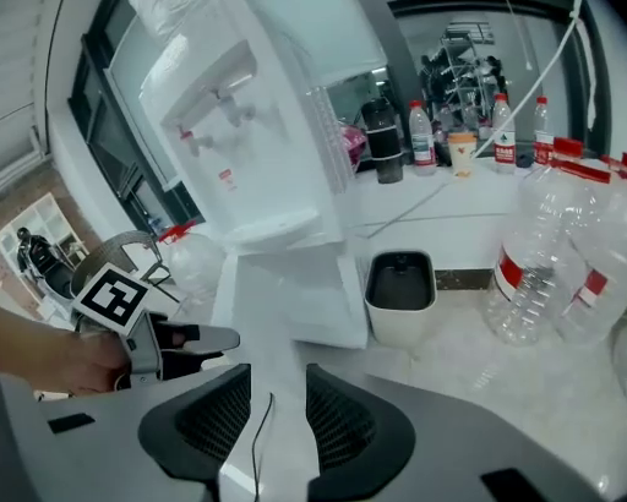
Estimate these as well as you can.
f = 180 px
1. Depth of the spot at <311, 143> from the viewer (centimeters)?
25.4 centimetres
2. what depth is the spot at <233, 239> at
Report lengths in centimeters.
39.3 centimetres
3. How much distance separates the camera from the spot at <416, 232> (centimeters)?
58.2 centimetres
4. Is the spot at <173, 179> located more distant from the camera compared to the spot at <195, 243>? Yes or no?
yes
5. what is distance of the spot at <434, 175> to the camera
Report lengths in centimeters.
56.0 centimetres
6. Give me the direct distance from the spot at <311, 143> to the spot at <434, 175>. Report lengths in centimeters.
51.1 centimetres
